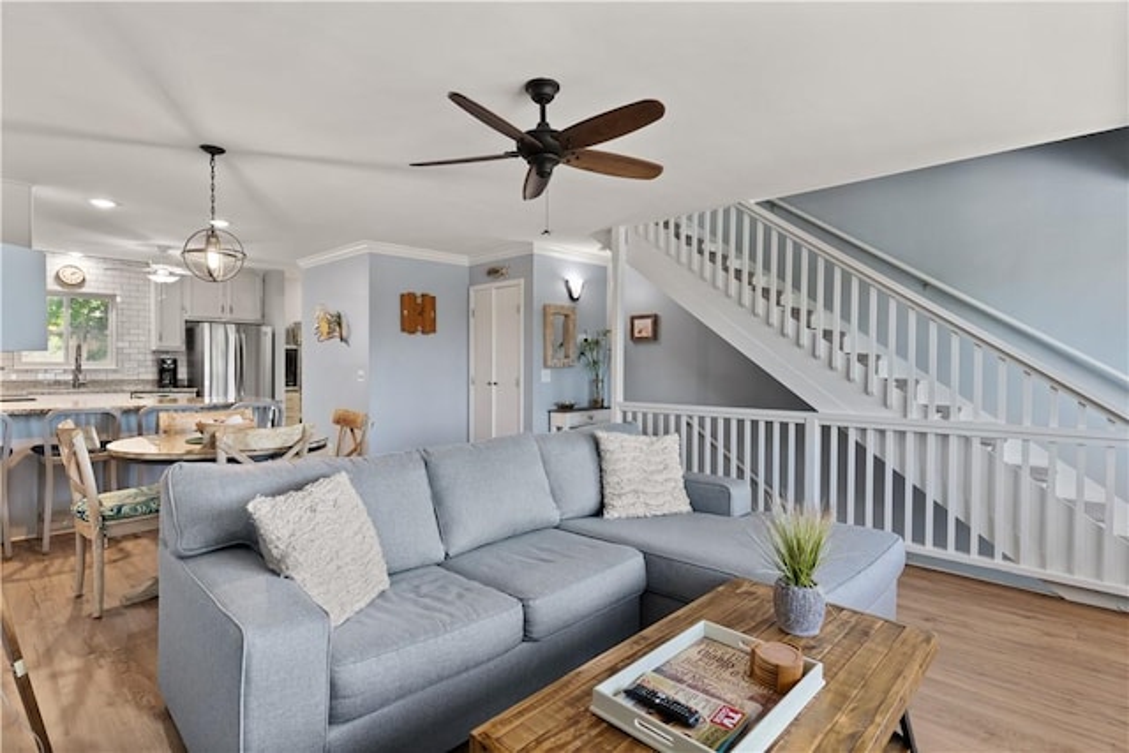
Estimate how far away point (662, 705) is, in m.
1.276
